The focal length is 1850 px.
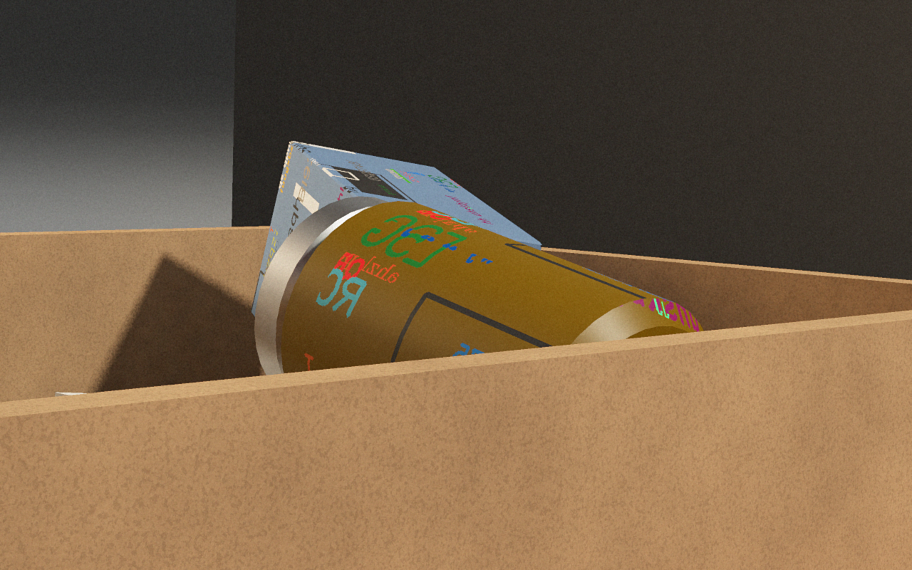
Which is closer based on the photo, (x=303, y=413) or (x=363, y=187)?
(x=303, y=413)

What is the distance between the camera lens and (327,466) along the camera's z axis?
359 millimetres

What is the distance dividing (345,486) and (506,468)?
0.047 m

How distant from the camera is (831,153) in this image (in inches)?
172.75

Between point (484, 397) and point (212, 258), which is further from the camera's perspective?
point (212, 258)

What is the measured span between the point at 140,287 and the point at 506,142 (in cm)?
439.3

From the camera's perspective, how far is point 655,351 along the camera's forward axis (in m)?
0.432

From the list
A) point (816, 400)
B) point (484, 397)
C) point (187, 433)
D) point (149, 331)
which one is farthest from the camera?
point (149, 331)

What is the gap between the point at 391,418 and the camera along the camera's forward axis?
1.216 feet

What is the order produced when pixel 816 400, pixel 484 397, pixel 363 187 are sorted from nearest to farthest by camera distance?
pixel 484 397 → pixel 816 400 → pixel 363 187

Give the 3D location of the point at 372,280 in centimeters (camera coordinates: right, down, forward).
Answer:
(-2.4, -0.1, 53.4)

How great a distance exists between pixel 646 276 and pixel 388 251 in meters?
0.204

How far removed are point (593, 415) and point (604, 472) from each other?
14 mm

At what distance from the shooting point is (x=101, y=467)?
320 mm

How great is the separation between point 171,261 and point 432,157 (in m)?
4.588

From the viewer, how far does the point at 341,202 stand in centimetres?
57.7

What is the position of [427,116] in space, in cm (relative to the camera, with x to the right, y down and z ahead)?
(-8.4, -49.1, 539.6)

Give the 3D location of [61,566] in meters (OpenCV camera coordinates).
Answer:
(-0.067, 0.048, 0.316)

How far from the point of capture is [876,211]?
4.304 m

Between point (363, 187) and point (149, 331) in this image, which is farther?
point (149, 331)

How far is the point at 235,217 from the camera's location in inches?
239.37

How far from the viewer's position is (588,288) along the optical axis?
502 millimetres

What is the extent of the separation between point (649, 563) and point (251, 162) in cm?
563.5
